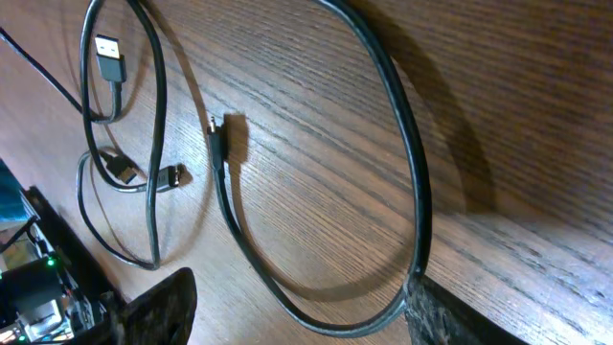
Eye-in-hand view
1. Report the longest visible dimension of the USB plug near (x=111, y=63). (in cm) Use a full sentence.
At full length, the USB plug near (x=111, y=63) measures close to 3.0cm.
